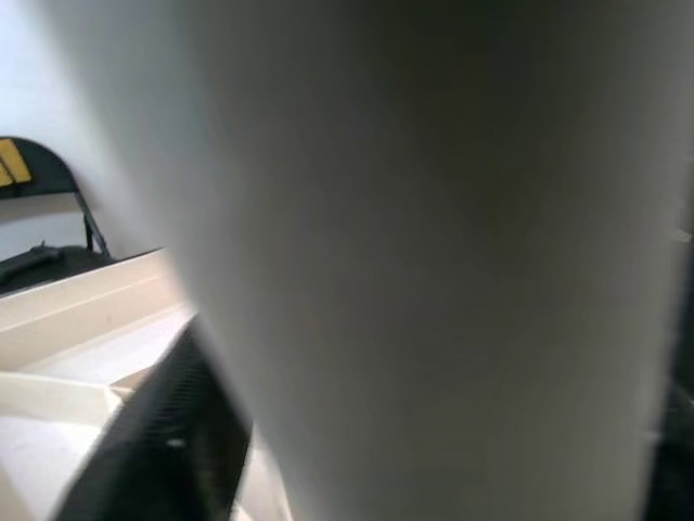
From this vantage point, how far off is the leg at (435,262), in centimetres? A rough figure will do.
5 centimetres.
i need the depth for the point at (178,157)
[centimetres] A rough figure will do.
Roughly 6 centimetres from the viewpoint.
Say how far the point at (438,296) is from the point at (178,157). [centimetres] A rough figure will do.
Just about 4 centimetres.
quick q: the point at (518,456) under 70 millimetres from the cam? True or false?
True
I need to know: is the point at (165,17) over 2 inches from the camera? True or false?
True
